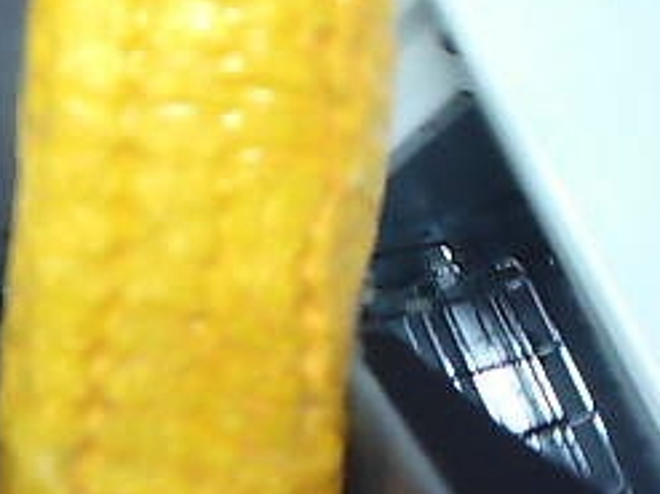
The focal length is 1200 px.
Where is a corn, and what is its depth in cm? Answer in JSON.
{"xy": [201, 228], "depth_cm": 9.4}
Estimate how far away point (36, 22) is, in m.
0.100
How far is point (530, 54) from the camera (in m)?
0.290
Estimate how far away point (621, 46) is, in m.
0.306
